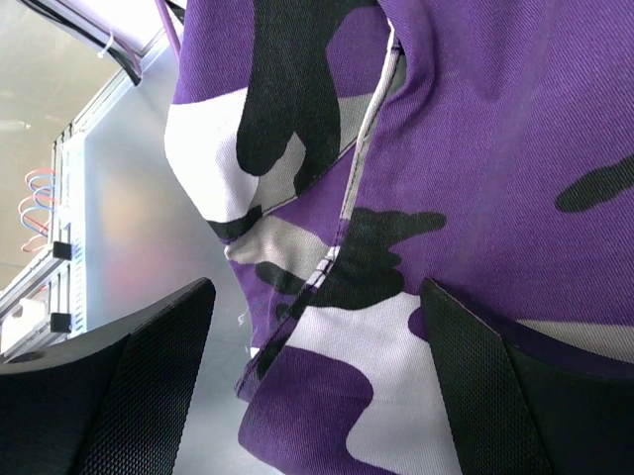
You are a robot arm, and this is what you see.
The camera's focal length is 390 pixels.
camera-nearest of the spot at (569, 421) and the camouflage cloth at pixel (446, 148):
the spot at (569, 421)
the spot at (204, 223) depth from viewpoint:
44.8 centimeters
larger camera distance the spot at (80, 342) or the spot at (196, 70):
the spot at (196, 70)
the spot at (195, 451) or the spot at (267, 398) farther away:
the spot at (195, 451)
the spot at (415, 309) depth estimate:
14.3 centimeters
